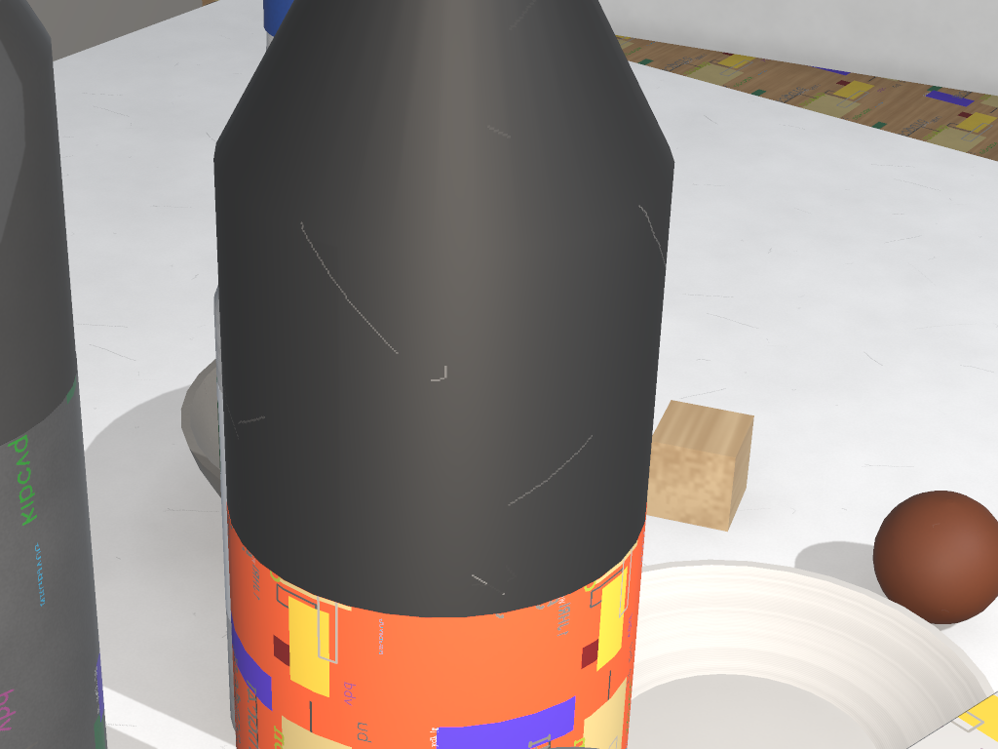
Prompt: Find the depth of the ball at [939, 556].
Response: The image puts the ball at [939, 556] at a depth of 628 millimetres.

Prompt: Along the viewing direction, how far away is the cube at [699, 464]?
Response: Looking through the camera, the cube at [699, 464] is about 687 millimetres away.

Prompt: Not the pixel distance, the real one: how far is the ball at [939, 556] from the cube at [699, 464]?
Response: Measured in 3D, the distance from the ball at [939, 556] to the cube at [699, 464] is 94 millimetres.

Prompt: Farther one, the spot at pixel [183, 369] or the spot at pixel [921, 116]?
Response: From the camera's viewpoint, the farther of the spot at pixel [183, 369] and the spot at pixel [921, 116] is the spot at pixel [921, 116].

Prompt: What's the depth to the spot at pixel [97, 498]?
Response: The z-distance from the camera to the spot at pixel [97, 498] is 701 millimetres.

